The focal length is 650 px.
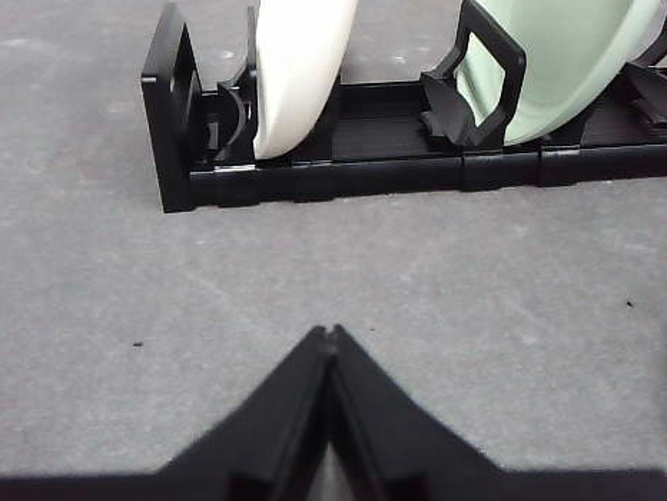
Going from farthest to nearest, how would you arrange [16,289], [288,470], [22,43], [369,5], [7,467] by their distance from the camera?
[369,5], [22,43], [16,289], [7,467], [288,470]

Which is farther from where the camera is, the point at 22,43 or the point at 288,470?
the point at 22,43

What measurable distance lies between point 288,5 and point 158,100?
128 mm

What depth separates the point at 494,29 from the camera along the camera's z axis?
36.6 cm

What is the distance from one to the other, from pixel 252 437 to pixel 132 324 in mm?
216

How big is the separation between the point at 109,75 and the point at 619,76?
38.4cm

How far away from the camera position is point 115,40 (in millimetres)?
564

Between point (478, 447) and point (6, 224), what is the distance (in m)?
0.266

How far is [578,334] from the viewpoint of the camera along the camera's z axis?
0.940 ft

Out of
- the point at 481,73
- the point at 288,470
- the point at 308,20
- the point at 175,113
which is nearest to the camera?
the point at 288,470

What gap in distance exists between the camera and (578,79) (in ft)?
1.073

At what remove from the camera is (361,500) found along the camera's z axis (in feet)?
0.295

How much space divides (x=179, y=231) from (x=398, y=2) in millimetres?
419

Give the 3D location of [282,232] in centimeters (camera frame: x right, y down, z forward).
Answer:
(-2.7, -0.9, 34.2)

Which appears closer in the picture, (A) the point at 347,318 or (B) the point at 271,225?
(A) the point at 347,318

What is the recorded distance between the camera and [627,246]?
334 mm

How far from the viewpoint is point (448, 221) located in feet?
1.152

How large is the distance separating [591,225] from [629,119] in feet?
0.431

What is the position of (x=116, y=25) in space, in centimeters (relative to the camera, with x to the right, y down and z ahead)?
(-20.3, -21.1, 59.9)

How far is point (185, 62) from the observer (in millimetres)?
378

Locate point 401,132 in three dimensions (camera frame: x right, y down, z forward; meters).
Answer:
(0.045, -0.078, 0.427)

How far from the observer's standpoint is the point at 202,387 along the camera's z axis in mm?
263

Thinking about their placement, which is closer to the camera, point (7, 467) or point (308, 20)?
point (7, 467)
